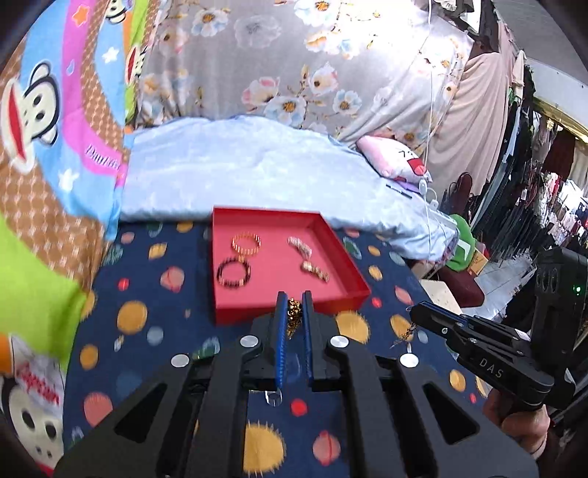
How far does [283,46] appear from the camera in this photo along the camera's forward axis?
0.78 meters

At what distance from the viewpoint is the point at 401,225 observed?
2.126 feet

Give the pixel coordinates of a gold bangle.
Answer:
[245,243]

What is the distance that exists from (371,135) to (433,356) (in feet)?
3.99

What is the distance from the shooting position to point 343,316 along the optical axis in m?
0.35

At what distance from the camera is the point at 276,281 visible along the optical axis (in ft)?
1.25

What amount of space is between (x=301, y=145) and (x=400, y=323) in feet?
2.97

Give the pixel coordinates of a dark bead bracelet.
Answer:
[233, 271]

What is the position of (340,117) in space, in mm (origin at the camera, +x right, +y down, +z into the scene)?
(264, -688, 1130)

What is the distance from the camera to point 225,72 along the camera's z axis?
829mm

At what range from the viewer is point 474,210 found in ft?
4.08

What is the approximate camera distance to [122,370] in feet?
0.60

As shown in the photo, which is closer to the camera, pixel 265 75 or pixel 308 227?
pixel 308 227

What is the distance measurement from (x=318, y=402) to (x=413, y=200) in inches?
37.07

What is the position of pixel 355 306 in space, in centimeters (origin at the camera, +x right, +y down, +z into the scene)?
(10.3, 11.4, 35.7)

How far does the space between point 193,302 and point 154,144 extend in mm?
653

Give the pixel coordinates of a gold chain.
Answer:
(292, 316)

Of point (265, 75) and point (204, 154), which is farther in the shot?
point (265, 75)

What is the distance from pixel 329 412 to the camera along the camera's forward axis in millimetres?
220

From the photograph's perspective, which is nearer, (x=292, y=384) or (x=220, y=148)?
(x=292, y=384)
